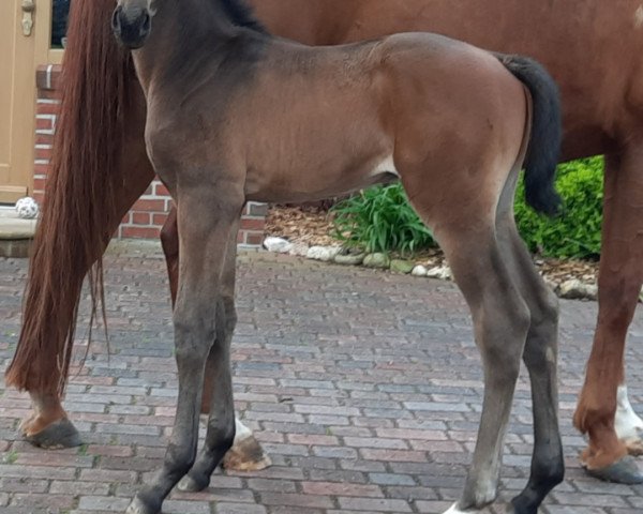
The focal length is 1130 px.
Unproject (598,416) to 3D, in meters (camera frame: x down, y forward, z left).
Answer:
(0.60, 4.28, -1.05)

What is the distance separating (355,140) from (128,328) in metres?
3.57

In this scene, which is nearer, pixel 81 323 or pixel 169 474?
pixel 169 474

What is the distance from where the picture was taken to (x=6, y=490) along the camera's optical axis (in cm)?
379

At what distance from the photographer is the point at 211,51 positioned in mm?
3529

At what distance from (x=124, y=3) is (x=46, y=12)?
665cm

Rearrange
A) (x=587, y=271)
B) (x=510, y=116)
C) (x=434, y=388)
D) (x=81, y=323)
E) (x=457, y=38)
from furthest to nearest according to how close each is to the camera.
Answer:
(x=587, y=271)
(x=81, y=323)
(x=434, y=388)
(x=457, y=38)
(x=510, y=116)

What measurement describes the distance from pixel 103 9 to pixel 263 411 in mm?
1884

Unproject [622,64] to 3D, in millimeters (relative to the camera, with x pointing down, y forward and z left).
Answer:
(-712, 4176, -1112)

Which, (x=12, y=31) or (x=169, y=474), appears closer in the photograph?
(x=169, y=474)

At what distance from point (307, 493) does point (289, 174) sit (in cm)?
117

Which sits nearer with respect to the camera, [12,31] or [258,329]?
[258,329]

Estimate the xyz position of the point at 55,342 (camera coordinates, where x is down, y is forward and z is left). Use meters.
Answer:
(0.32, 4.25, 1.00)

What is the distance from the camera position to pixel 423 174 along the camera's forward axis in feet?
10.8

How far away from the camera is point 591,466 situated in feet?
13.8

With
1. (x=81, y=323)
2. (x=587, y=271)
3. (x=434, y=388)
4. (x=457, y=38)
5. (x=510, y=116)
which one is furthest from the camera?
(x=587, y=271)

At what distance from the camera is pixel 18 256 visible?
8.59 m

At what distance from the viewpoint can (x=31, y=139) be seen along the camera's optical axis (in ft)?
31.2

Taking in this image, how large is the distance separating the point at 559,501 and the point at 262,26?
192 cm

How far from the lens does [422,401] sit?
5.29 meters

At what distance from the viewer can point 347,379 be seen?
563 cm

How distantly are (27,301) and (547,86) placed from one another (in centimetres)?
213

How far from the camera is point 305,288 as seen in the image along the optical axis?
7996mm
